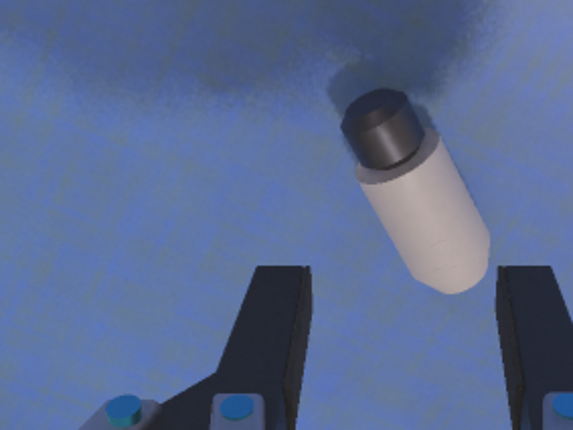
Distance of the spot at column 438, row 92 from the lens? [millimetres] Just the number. 200
camera to the spot at column 294, row 220 distance pls
[millimetres] Just the number. 222
i need the depth for the plug at column 416, row 191
[millimetres] Just the number. 191
closer to camera: the spot at column 337, row 232 or the spot at column 547, row 63? spot at column 547, row 63
Estimate depth: the spot at column 541, row 167. [millimetres] Just the number. 207
What's the 3D distance the plug at column 416, row 191 to the spot at column 294, row 220? [millimetres] Just the number. 41
